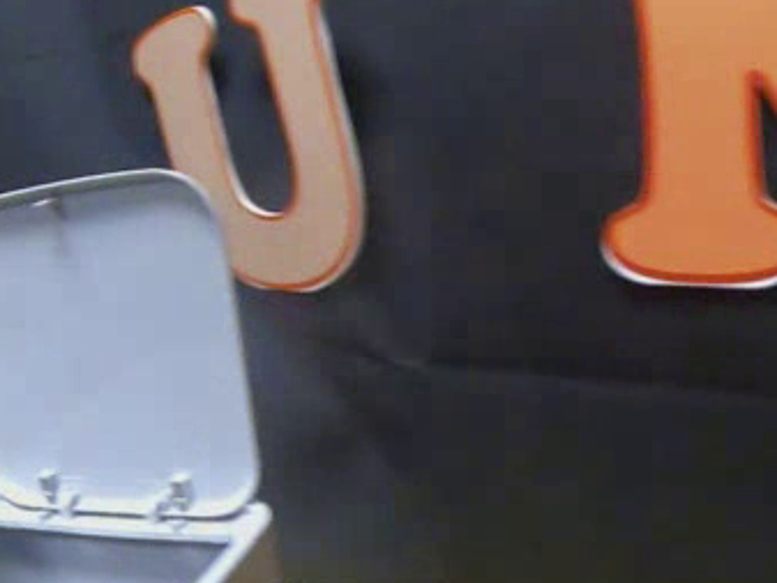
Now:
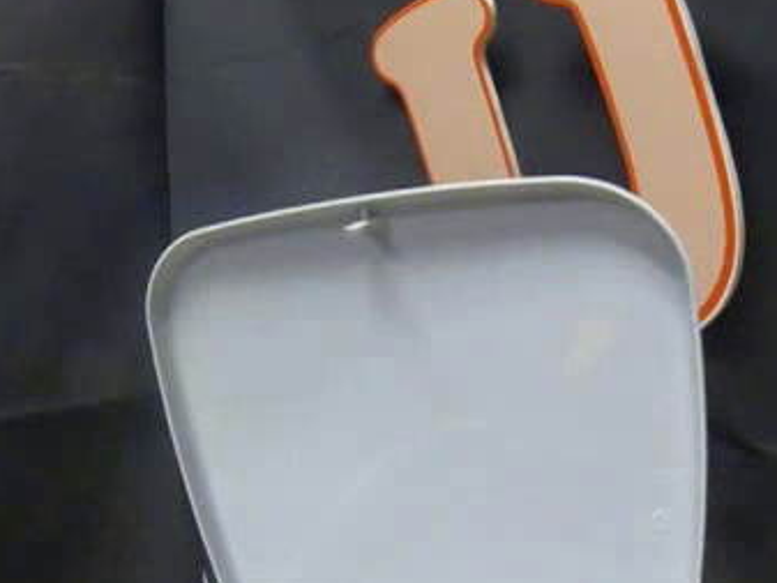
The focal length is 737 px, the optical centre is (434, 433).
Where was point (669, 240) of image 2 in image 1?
[210, 207]
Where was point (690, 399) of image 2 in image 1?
[233, 316]
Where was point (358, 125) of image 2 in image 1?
[119, 116]
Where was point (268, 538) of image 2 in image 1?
[2, 426]
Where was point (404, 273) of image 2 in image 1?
[74, 235]
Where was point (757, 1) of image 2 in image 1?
[390, 16]
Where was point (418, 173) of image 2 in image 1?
[155, 157]
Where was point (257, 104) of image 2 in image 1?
[43, 96]
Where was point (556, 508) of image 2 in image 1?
[162, 376]
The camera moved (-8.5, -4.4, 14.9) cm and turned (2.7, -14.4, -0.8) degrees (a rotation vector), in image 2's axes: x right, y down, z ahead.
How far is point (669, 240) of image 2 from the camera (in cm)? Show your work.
Match in image 1: (210, 207)
Lens distortion: too large to triangulate
Estimated depth ≈ 19.1 cm
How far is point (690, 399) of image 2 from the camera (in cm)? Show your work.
Match in image 1: (233, 316)
Lens distortion: too large to triangulate
Estimated depth ≈ 20.9 cm
